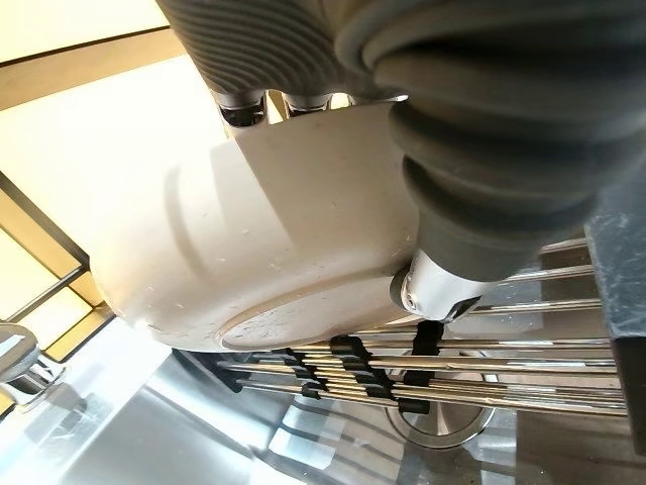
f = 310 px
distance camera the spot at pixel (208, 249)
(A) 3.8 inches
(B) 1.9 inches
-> (A) 3.8 inches
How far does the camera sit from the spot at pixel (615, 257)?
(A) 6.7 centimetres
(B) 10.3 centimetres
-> (B) 10.3 centimetres
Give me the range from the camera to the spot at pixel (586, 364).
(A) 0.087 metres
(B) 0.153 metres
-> (B) 0.153 metres
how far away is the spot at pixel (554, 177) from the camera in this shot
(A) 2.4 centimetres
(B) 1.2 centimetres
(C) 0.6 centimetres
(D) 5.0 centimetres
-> (D) 5.0 centimetres
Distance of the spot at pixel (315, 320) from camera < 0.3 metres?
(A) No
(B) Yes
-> (B) Yes
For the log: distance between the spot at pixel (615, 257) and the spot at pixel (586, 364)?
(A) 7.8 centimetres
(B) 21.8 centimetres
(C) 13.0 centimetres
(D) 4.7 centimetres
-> (A) 7.8 centimetres
